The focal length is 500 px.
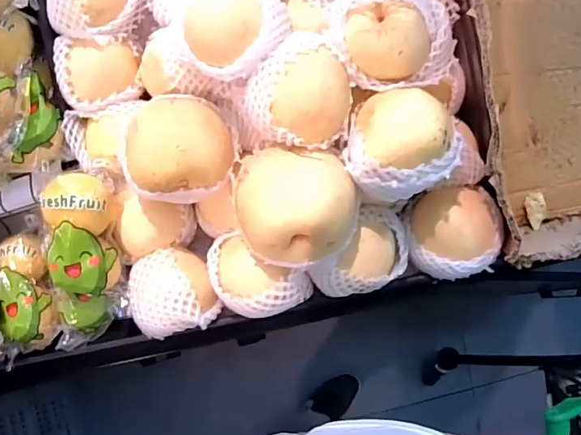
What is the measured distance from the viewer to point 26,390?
127.2 cm

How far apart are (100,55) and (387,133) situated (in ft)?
0.907

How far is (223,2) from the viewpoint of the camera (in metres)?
0.383

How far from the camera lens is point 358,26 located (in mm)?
395

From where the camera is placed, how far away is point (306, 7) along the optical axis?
43.8 centimetres

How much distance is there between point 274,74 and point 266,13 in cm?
5.4

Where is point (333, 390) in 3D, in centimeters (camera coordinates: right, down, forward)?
(12.7, 50.7, 140.3)

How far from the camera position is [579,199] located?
54.6 centimetres

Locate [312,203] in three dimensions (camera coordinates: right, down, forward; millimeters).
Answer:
(17, -11, 387)

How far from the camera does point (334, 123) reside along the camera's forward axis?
408 millimetres

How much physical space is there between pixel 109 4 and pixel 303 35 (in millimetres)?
193

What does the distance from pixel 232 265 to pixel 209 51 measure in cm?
19.7

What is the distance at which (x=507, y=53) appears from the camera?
0.525 meters

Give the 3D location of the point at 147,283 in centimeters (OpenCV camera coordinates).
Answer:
(-13.8, 6.1, 46.4)

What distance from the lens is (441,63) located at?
1.402ft

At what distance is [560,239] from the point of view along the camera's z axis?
0.492 m
